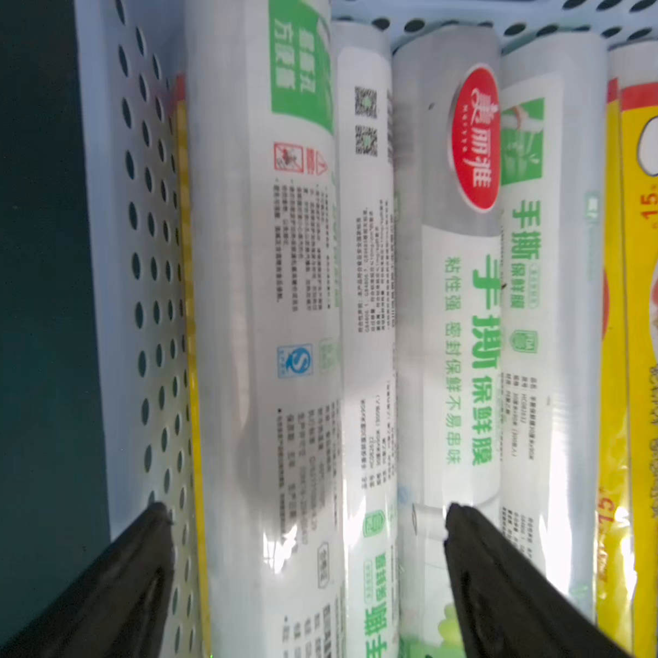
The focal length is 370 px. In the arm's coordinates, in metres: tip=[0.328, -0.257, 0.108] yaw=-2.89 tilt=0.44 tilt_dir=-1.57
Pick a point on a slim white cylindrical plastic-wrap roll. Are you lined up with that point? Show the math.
Slim white cylindrical plastic-wrap roll: at (259, 44)
Spot straight below the gripper: (307, 495)
Error right in the image ≈ -0.013 m
Error up in the image ≈ 0.121 m
Image right, in the arm's axes = (cos(yaw), sin(yaw)) = (cos(-2.89), sin(-2.89)) = (-0.969, -0.249)
Image up, in the arm's axes = (-sin(yaw), cos(yaw)) = (0.249, -0.969)
Move = error right * image right + error up * image up = -0.013 * (-0.969, -0.249) + 0.121 * (0.249, -0.969) = (0.043, -0.114) m
Target = tip + move = (0.328, -0.257) + (0.043, -0.114) = (0.371, -0.371) m
Length of the move = sqrt(0.043^2 + (-0.114)^2) = 0.122 m
Lined up (within 0.02 m)? 0.122 >= 0.02, so no
